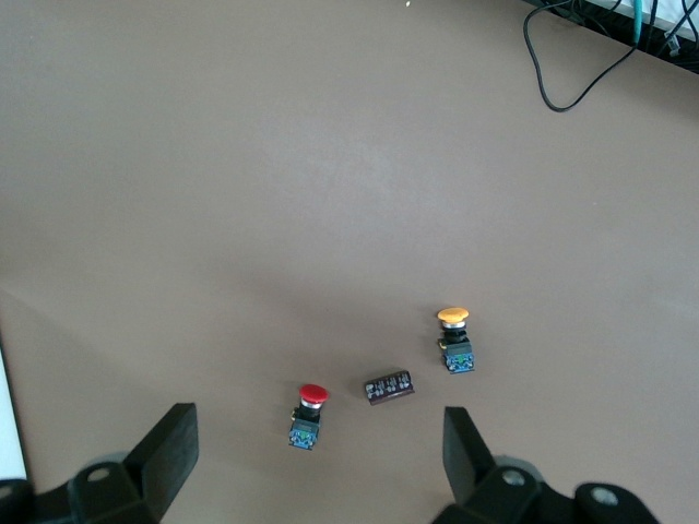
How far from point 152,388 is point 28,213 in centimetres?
29.0

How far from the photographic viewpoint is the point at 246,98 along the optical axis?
548mm

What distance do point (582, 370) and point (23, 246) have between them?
77.9 centimetres

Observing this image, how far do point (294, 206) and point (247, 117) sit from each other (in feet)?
0.431

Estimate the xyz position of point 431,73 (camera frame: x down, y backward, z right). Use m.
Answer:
(-0.244, -0.540, 0.102)

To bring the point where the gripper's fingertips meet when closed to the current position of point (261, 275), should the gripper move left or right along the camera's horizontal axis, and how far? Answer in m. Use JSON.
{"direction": "left", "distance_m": 0.111}

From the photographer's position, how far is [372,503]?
589 mm

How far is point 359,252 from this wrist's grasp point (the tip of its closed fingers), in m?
0.405

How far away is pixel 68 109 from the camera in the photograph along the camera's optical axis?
0.554m

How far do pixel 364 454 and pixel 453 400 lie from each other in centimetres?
14.6

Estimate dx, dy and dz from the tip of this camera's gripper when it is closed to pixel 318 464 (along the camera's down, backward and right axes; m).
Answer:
(0.221, -0.423, -0.036)

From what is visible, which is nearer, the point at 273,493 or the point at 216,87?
the point at 216,87

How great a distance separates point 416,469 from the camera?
1.916 ft

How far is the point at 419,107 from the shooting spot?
0.544m

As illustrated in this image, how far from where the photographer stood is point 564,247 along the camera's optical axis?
0.554 metres

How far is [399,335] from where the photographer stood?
1.867 ft

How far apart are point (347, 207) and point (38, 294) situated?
0.441m

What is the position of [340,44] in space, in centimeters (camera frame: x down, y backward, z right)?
(-28.2, -54.0, -1.5)

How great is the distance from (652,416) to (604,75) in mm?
459

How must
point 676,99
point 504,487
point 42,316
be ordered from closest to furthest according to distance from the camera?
point 504,487 < point 676,99 < point 42,316

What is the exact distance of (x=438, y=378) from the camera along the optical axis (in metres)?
0.573

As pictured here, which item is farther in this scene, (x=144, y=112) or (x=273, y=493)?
(x=273, y=493)

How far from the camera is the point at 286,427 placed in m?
0.584

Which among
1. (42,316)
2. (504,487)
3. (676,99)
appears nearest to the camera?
(504,487)

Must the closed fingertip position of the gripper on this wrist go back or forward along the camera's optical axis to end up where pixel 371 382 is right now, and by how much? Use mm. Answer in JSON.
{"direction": "forward", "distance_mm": 403}

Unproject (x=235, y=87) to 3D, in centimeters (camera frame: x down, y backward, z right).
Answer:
(-22.9, -54.7, -15.2)

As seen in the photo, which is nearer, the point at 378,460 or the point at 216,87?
the point at 216,87
